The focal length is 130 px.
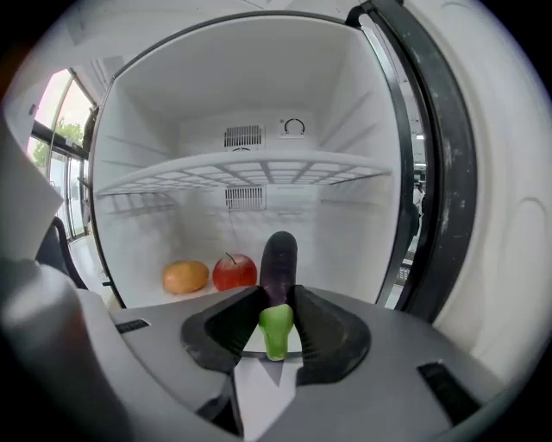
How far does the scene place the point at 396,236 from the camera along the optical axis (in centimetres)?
9.1

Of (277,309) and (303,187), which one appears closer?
(277,309)

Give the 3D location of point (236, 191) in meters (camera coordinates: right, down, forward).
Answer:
(-0.093, -0.068, 0.291)

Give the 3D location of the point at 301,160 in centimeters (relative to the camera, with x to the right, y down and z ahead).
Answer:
(1.6, -3.9, 8.0)

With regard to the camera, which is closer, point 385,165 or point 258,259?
point 385,165

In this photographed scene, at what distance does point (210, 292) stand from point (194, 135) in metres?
0.361

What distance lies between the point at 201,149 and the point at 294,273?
0.333 m

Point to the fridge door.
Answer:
(431,172)

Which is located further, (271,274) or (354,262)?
(354,262)

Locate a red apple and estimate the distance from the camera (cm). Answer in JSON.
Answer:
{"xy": [235, 270], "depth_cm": 19.5}

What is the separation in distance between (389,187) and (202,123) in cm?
38.9

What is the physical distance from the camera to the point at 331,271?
0.216 m

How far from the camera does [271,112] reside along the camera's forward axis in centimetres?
24.9

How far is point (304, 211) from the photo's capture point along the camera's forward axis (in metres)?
0.297

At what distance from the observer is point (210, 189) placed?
0.946 ft

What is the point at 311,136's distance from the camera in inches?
10.13

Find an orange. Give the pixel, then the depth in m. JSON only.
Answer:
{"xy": [186, 277], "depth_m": 0.198}

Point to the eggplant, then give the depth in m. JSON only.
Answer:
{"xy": [278, 260], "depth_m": 0.115}

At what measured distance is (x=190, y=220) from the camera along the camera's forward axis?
0.300 meters

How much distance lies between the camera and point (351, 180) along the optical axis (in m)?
0.152

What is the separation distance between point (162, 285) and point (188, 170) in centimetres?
26.1
